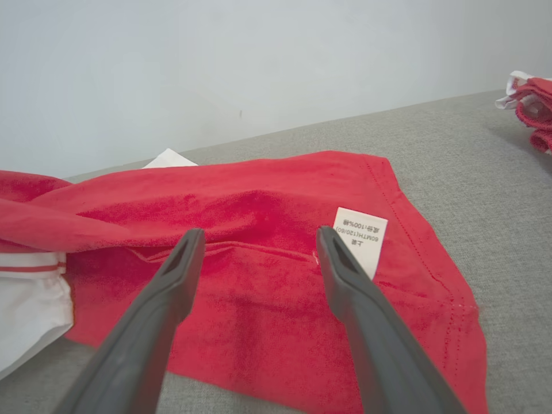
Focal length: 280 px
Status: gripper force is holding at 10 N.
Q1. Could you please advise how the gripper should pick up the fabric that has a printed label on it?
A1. Gently pinch a fold of it

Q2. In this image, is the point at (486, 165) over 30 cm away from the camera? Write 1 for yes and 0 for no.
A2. 0

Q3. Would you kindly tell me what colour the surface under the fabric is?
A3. The surface is grey.

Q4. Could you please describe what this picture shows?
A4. Two dark gripper fingers reach over a red fabric item with a white printed label, lying on a grey surface, with white fabric at the left and another red and white bundle at the upper right.

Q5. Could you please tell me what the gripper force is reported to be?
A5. 10 N

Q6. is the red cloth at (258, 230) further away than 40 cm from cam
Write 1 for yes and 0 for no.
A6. 0

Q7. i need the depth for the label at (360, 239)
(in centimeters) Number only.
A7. 14

